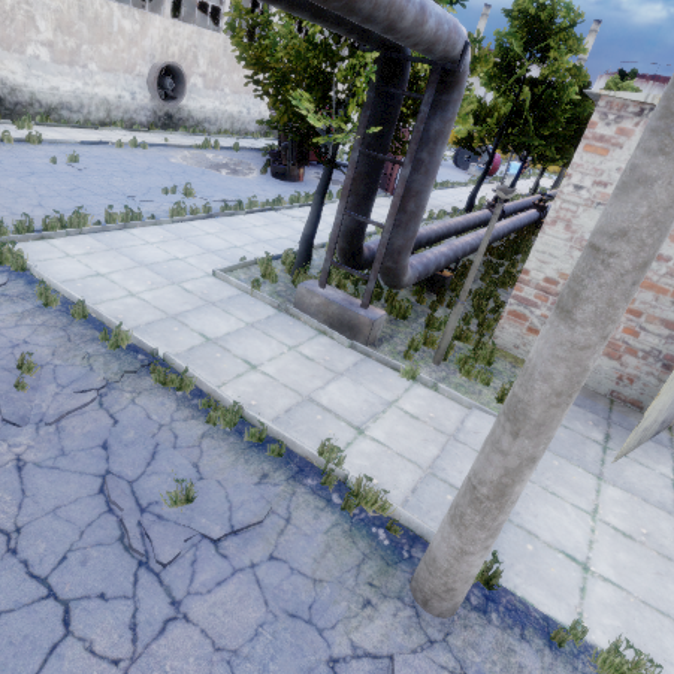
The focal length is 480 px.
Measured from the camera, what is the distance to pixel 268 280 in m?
10.8

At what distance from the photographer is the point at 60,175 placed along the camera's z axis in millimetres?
13996

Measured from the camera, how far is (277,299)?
1001 cm

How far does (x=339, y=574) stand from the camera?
4.77 meters

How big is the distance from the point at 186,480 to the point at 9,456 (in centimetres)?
196

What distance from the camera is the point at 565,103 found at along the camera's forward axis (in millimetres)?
19191

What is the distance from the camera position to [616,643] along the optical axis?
15.3ft

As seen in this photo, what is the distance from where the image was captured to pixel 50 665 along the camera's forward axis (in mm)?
3434

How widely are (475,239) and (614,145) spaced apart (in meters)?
5.37

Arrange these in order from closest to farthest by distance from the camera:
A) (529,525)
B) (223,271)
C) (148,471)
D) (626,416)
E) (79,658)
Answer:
1. (79,658)
2. (148,471)
3. (529,525)
4. (626,416)
5. (223,271)

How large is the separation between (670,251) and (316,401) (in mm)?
6688

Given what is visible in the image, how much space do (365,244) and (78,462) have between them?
288 inches

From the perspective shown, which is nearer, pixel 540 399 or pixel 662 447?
pixel 540 399

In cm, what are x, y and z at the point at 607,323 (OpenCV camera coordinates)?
(175, -9, 328)

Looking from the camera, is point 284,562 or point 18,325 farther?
point 18,325

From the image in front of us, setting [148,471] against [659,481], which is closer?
[148,471]

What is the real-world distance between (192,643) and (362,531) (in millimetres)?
2086

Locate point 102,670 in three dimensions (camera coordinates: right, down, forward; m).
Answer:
(-1.76, 2.49, 3.51)

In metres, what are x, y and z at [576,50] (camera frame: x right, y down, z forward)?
(9.59, -11.66, 19.89)

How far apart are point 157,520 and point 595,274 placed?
4.39 meters

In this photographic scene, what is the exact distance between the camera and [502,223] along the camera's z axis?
16.9 metres

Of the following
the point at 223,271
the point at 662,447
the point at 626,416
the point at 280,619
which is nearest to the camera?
the point at 280,619

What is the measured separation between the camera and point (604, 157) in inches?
344
